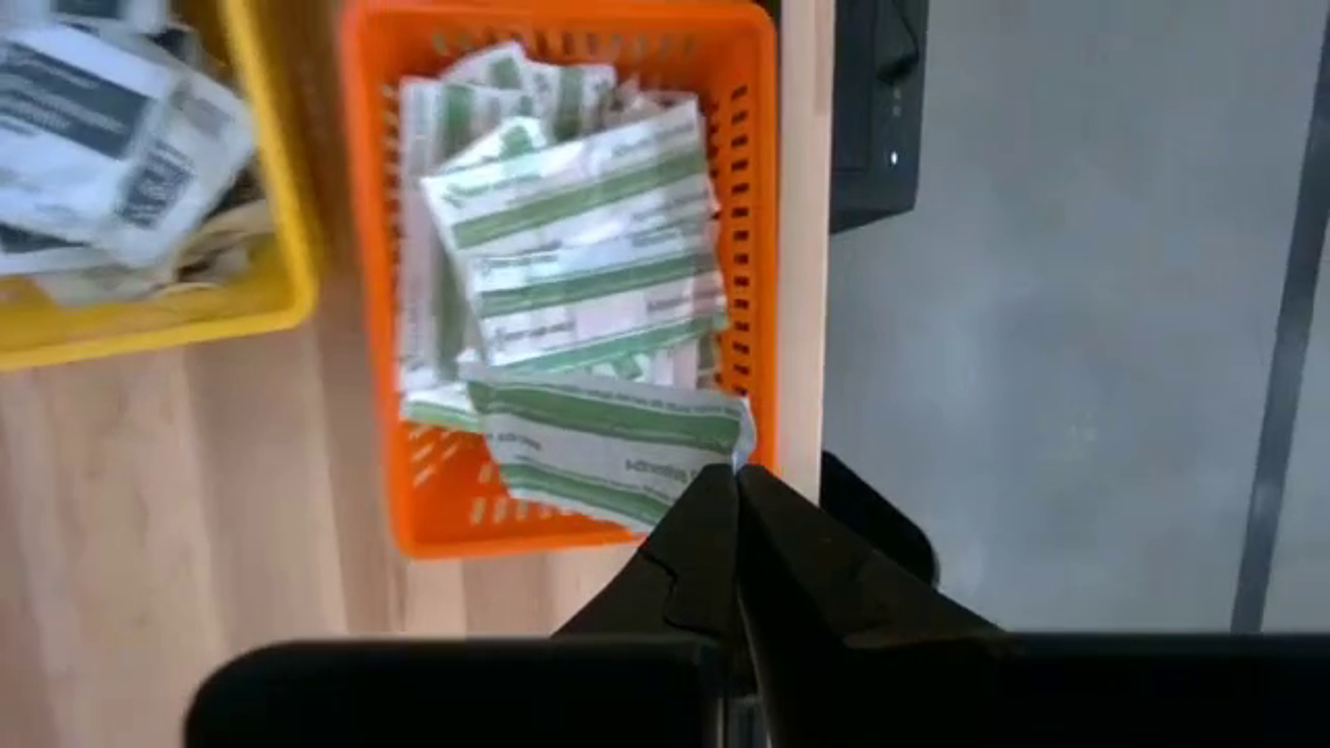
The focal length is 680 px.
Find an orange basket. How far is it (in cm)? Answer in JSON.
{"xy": [695, 44], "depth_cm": 19.4}
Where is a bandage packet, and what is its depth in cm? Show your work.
Position in the image: (86, 94)
Endpoints: (31, 229), (98, 41)
Apparent size = √((98 - 31)² + (229 - 41)²) = 200 px
Actual size ≈ 5.3 cm
Depth = focal length × actual size / apparent size = 680 × 5.3 / 200 = 18.0 cm
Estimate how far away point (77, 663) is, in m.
0.24
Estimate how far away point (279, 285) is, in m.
0.20
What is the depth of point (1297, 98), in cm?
116.2
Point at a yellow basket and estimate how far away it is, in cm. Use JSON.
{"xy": [271, 73], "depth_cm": 17.8}
